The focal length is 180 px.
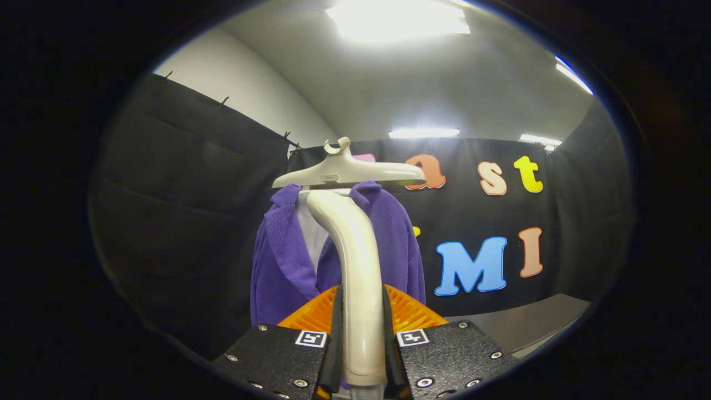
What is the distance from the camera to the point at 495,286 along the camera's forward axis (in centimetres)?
59.3

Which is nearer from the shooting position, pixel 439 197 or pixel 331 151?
pixel 331 151

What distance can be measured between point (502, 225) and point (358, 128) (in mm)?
2762

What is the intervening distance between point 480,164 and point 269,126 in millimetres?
1753

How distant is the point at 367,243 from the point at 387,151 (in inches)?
40.13

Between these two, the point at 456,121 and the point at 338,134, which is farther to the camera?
the point at 338,134

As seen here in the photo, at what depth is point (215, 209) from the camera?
653 mm

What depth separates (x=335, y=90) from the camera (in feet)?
6.232

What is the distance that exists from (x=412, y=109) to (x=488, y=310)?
8.829 ft

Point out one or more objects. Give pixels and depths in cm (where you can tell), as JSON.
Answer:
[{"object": "purple garment", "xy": [284, 266], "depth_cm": 28.5}, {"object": "garment steamer", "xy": [356, 261], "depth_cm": 11.9}, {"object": "grey counter", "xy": [533, 322]}]

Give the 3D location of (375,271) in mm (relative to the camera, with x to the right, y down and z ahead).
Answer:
(10, 51, 118)

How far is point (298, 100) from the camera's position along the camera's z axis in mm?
1864

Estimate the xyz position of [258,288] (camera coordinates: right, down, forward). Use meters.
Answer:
(-0.226, 0.204, 0.316)

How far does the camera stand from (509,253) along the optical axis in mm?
622

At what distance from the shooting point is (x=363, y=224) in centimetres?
14.2

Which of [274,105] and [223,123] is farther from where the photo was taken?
[274,105]

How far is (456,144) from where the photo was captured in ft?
3.085

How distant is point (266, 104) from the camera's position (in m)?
1.330
